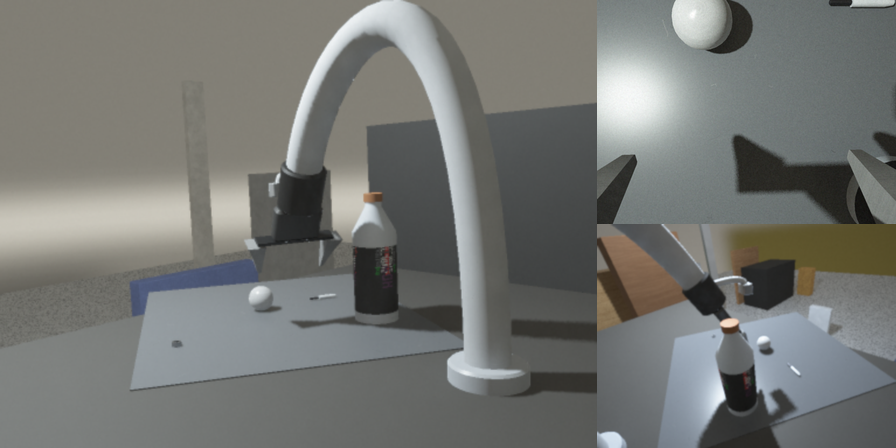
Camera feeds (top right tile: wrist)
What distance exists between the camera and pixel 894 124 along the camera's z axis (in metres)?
0.203

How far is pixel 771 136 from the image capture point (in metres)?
0.201

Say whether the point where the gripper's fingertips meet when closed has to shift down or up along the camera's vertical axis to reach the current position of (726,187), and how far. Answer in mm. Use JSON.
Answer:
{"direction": "down", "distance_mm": 43}

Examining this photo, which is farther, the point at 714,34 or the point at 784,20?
the point at 784,20

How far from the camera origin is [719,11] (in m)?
0.157

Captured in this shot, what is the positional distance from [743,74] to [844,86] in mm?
85

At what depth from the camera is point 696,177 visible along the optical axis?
20.1cm

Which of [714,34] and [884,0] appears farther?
[884,0]

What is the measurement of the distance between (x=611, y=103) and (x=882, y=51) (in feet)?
0.745

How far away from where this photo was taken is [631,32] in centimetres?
19.4

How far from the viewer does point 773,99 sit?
20.0cm

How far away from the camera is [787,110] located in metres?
0.200

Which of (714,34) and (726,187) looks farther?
(726,187)

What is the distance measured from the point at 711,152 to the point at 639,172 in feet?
0.205

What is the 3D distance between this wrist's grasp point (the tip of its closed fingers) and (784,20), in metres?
0.130

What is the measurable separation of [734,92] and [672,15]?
72 mm

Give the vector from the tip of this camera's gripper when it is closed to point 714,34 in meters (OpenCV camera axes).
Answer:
(-0.020, -0.073, 0.047)

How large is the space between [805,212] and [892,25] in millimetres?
172

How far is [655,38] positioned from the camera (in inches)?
7.66

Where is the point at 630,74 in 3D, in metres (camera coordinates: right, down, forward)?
(-0.094, -0.031, 0.196)

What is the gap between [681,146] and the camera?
200mm

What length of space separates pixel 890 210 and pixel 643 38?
197mm

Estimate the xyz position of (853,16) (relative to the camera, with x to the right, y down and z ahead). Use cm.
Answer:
(8.8, -7.8, 19.8)

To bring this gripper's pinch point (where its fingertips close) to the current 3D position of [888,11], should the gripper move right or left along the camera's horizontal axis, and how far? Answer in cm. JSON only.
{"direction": "right", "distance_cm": 11.8}

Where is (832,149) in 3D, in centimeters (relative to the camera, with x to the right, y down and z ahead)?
(7.3, 3.2, 20.3)
